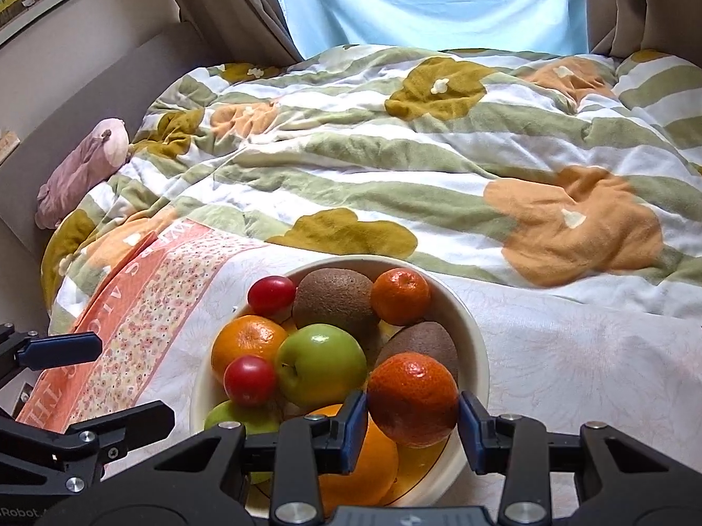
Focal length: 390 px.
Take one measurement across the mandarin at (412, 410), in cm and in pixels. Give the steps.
Actual size ≈ 3.5 cm
Edges: (412, 352), (412, 446)
Size in pixels = 446 - 352 = 94 px
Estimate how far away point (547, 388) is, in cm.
23.4
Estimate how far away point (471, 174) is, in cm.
62.9
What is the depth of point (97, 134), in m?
0.81
